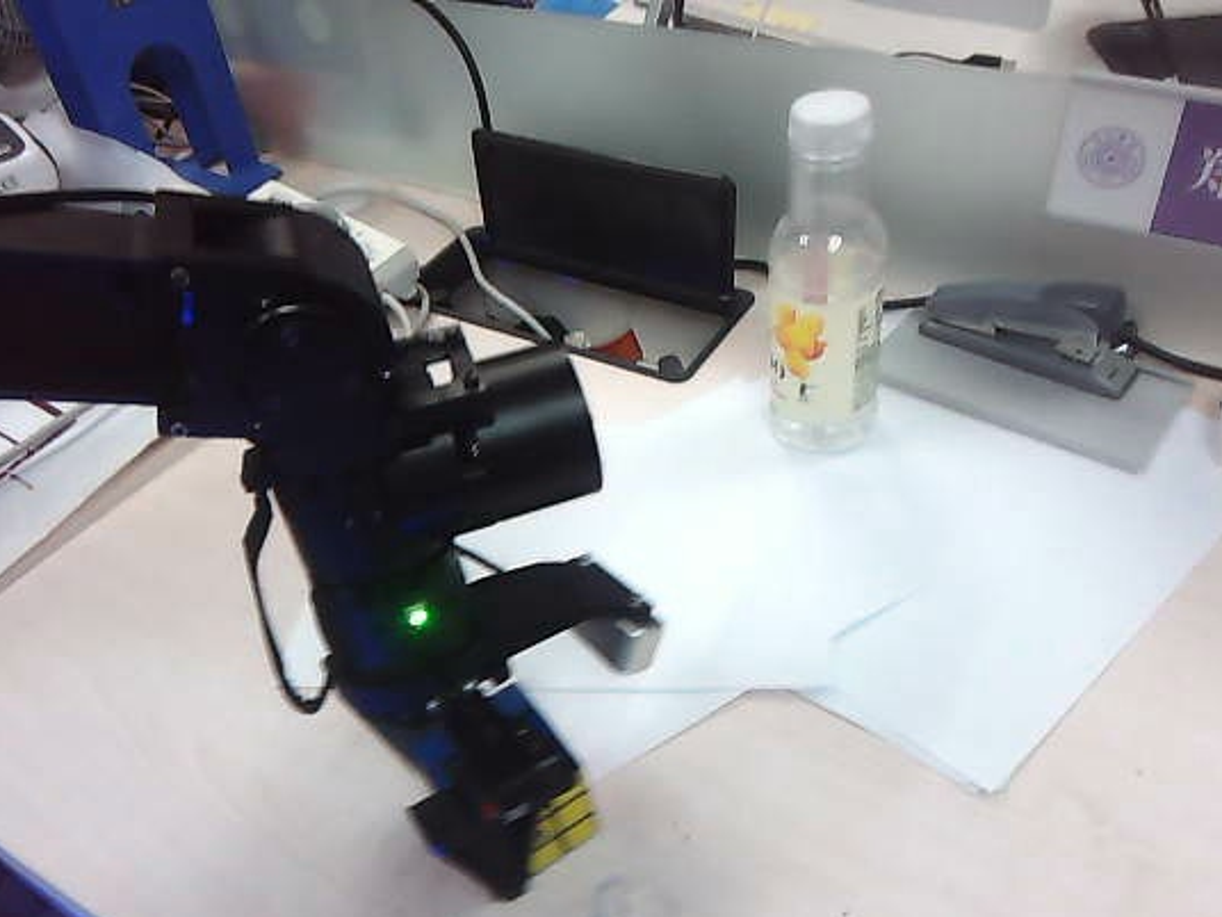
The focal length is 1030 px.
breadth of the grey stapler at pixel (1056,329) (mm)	55
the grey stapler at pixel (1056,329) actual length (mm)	116
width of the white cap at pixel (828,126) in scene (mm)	41
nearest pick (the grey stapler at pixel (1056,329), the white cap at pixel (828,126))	white cap
